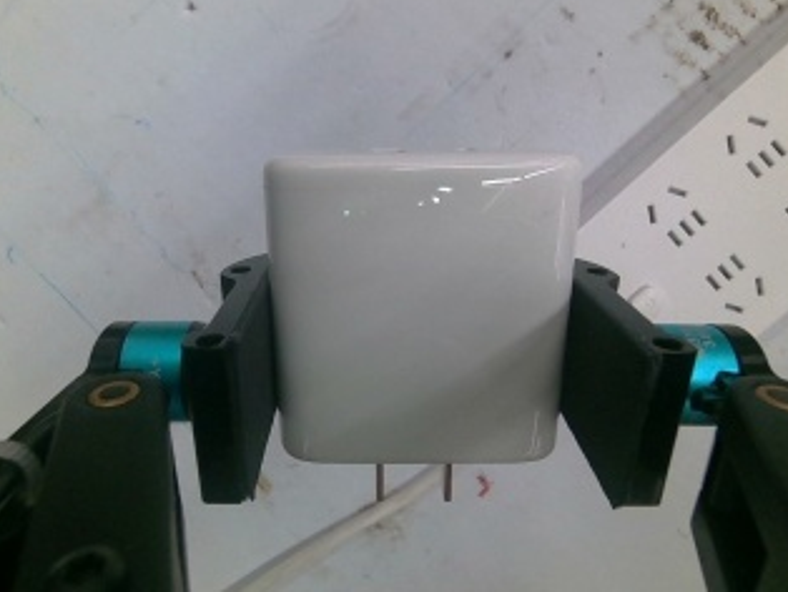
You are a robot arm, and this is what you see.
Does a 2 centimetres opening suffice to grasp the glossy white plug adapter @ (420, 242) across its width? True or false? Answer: False
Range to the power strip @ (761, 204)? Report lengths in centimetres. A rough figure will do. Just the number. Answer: 22
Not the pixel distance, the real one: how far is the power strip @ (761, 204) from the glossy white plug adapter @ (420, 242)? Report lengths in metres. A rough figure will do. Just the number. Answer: 0.21
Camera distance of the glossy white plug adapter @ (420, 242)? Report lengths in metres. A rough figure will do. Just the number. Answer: 0.09
